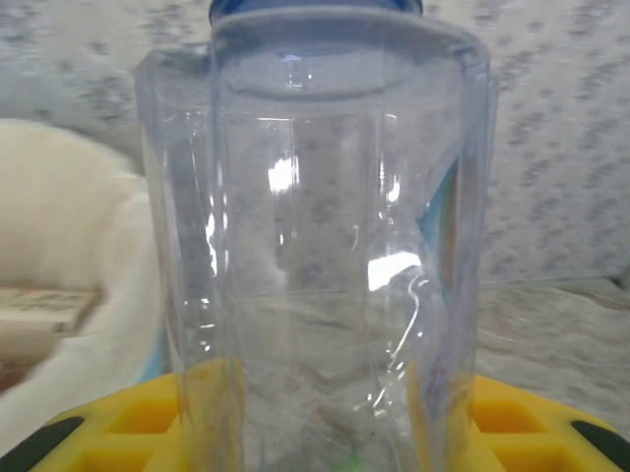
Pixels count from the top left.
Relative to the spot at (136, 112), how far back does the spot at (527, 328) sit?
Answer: 259 mm
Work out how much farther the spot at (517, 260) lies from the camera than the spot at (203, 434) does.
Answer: 610 mm
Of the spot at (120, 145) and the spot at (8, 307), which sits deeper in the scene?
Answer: the spot at (120, 145)
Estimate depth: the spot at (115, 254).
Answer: 239 mm
